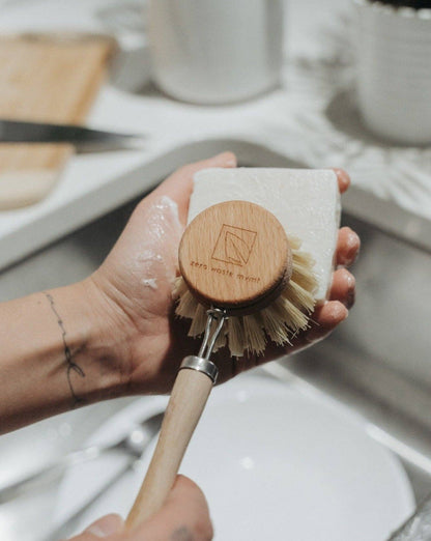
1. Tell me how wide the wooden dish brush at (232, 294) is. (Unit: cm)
around 5.3 centimeters
